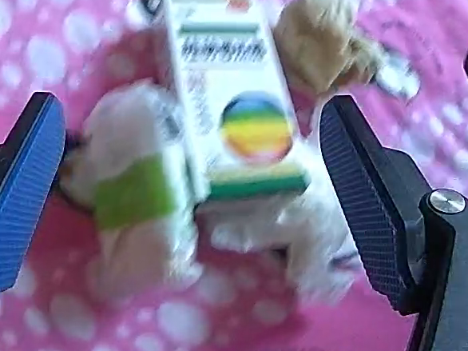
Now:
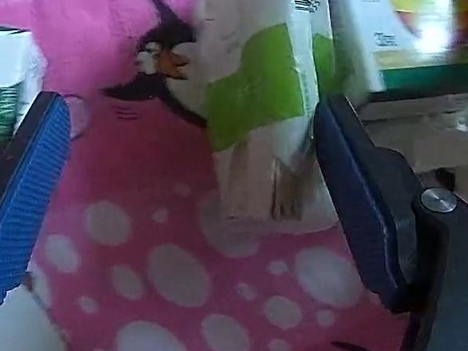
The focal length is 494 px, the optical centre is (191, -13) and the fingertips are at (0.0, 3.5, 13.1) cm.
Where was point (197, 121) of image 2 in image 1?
[85, 209]
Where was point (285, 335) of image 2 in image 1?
out of view
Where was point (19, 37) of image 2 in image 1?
out of view
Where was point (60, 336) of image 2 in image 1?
out of view
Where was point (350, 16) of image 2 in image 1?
[188, 145]
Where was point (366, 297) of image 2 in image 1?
[211, 337]
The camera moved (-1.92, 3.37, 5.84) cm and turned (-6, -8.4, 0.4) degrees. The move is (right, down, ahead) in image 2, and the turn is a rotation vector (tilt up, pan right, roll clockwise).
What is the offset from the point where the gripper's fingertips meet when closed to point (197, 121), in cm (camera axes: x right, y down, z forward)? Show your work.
Match in image 1: (85, 209)
Lens distortion: too large to triangulate
Estimated depth ≈ 15.6 cm
Right of the camera = (x − centre x) × depth ÷ focal length = (197 − 191) × 15.6 ÷ 494 = 0.2 cm
Down from the camera = (y − centre y) × depth ÷ focal length = (121 − (-13)) × 15.6 ÷ 494 = 4.2 cm
Offset = (right, down, depth) − fingertips = (0.2, 4.2, 15.6) − (0.0, 3.5, 13.1) = (0.2, 0.7, 2.5) cm
Would closing now pinch that exact spot? no
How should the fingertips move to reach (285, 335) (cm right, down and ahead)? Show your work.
Match in image 1: out of view, so can't triangulate
Estimated depth ≈ 12.3 cm
Right of the camera ≈ 2.9 cm
Down from the camera ≈ 10.8 cm
Offset = (right, down, depth) − fingertips = (2.9, 10.8, 12.3) − (0.0, 3.5, 13.1) = (2.9, 7.3, -0.8) cm
Would closing now pinch that exact spot? no
